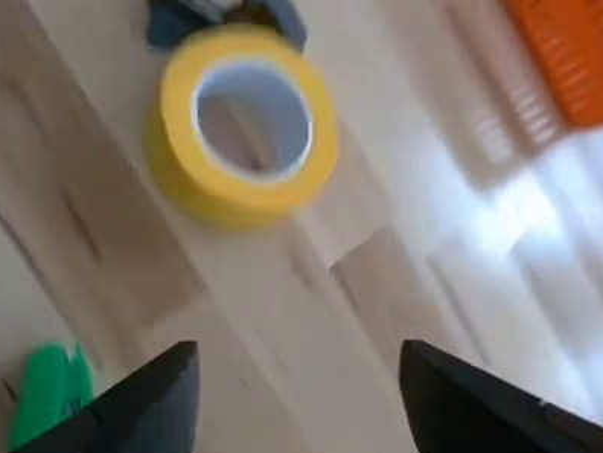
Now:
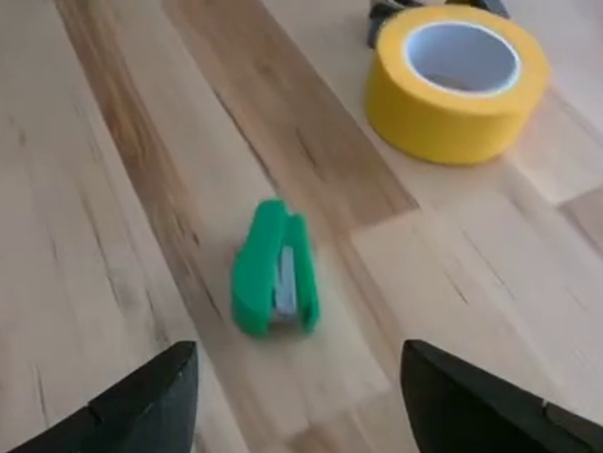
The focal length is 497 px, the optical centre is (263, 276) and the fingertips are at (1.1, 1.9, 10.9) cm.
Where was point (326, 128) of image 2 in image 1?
[99, 185]
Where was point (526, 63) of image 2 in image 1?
[316, 131]
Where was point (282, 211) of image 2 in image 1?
[61, 357]
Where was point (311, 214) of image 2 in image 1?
[90, 318]
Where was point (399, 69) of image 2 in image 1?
[187, 145]
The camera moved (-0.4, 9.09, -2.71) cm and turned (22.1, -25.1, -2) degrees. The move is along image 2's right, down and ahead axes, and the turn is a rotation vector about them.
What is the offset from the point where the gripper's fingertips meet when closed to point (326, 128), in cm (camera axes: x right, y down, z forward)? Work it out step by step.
In image 1: (99, 185)
Lens distortion: small
With the camera's turn undone = (99, 185) rotated by (-22.1, 25.1, 2) degrees = (325, 380)
Disparity in y = 380 - 128 = 252 px
Pixels from centre = 380 - 276 = 104 px
Depth = (focal length × move down - pixels from centre × move ahead) / disparity = (497 × 9.09 - 104 × (-2.71)) / 252 = (4517.73 - (-281.84)) / 252 = 4799.57 / 252 = 19.0 cm
Right of the camera = (x - centre x) × depth / focal length = (326 - 263) × 19.0 / 497 = 2.4 cm
Down from the camera = (y - centre y) × depth / focal length = (128 - 276) × 19.0 / 497 = -5.7 cm
From the fingertips = (right, down, depth) - fingertips = (2.4, -5.7, 19.0) - (1.1, 1.9, 10.9) = (1.3, -7.6, 8.1) cm
Is that point where the fingertips would close? no
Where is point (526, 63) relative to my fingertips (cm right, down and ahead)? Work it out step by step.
In image 1: (316, 131)
Lens distortion: small
With the camera's turn undone = (316, 131) rotated by (-22.1, 25.1, 2) degrees = (562, 329)
Disparity in y = 329 - 63 = 266 px
Pixels from centre = 329 - 276 = 53 px
Depth = (focal length × move down - pixels from centre × move ahead) / disparity = (497 × 9.09 - 53 × (-2.71)) / 266 = (4517.73 - (-143.63)) / 266 = 4661.36 / 266 = 17.5 cm
Right of the camera ≈ 9.4 cm
Down from the camera ≈ -7.6 cm
From the fingertips = (right, down, depth) - fingertips = (9.4, -7.6, 17.5) - (1.1, 1.9, 10.9) = (8.3, -9.5, 6.6) cm
Is that point where the fingertips would close? no
